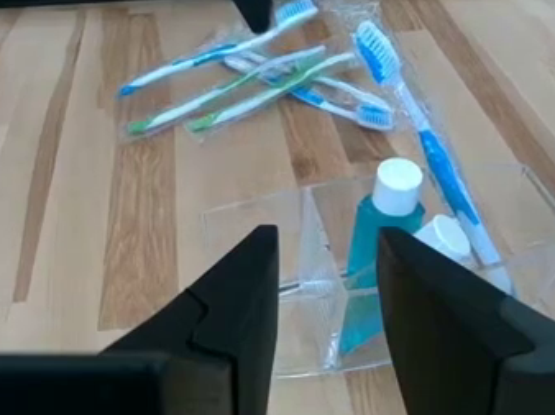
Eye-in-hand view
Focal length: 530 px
Question: tcp to the blue-bristled toothbrush at pixel 304,74 along the approach axis, how far
Tell me briefly.
Answer: 361 millimetres from the fingertips.

Question: gripper axis vs the blue-bristled toothbrush at pixel 304,74: inside 20 millimetres?
Answer: No.

